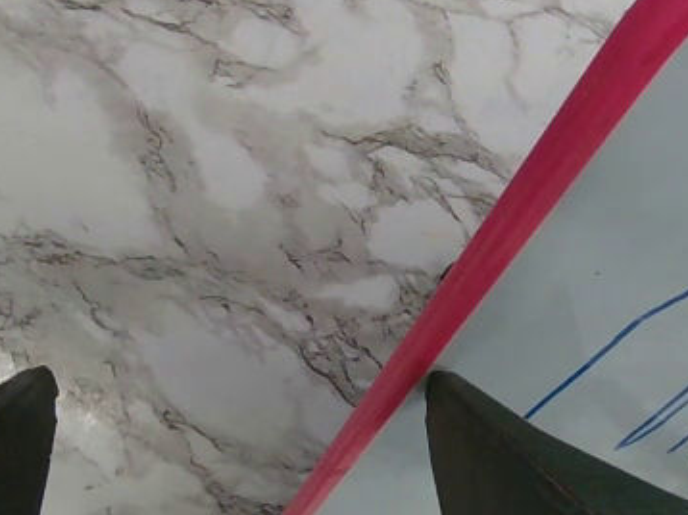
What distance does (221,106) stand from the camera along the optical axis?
36.5 centimetres

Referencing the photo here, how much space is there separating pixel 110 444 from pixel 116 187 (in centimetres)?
11.5

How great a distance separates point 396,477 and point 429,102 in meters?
0.26

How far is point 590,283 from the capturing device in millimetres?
133

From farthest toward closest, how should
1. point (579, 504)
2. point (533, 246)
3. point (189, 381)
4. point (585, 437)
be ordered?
1. point (189, 381)
2. point (585, 437)
3. point (533, 246)
4. point (579, 504)

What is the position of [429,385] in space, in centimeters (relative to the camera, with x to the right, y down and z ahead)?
(1.7, 2.5, 15.0)

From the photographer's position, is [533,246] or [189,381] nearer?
[533,246]

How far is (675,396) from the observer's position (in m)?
0.18

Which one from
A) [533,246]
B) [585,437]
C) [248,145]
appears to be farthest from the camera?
[248,145]

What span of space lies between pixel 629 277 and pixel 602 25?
1.238 feet

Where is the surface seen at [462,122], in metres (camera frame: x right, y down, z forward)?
(0.062, -0.072, 0.413)

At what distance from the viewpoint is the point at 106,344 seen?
0.32 metres

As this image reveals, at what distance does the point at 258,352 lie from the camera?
1.121ft

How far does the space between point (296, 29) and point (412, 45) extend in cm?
6.5

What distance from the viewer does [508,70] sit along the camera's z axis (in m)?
0.43

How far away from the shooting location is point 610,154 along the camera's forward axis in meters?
0.11

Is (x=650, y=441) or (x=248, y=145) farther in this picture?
(x=248, y=145)

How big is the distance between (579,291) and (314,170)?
0.25 m

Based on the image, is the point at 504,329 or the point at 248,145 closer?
the point at 504,329

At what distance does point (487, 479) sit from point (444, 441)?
0.086 feet

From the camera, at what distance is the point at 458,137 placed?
0.41 meters

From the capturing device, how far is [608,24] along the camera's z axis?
0.47 m

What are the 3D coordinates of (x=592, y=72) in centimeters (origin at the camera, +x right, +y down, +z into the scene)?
(3.0, -2.2, 9.5)
